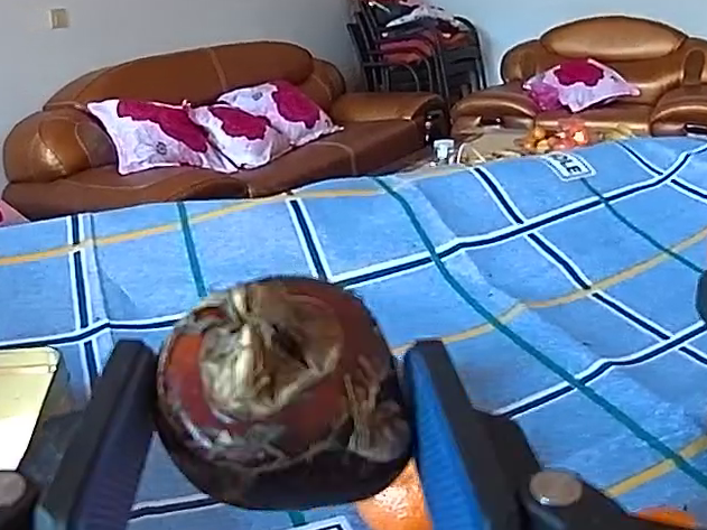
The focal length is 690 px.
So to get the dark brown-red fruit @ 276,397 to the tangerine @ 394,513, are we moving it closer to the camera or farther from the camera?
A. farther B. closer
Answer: A
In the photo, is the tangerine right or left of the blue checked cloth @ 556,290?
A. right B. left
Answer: B
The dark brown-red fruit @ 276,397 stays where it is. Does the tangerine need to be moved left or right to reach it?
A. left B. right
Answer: A
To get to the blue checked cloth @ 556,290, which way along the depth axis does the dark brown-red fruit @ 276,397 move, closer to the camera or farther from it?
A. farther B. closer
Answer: A
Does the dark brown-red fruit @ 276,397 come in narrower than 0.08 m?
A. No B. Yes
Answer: B
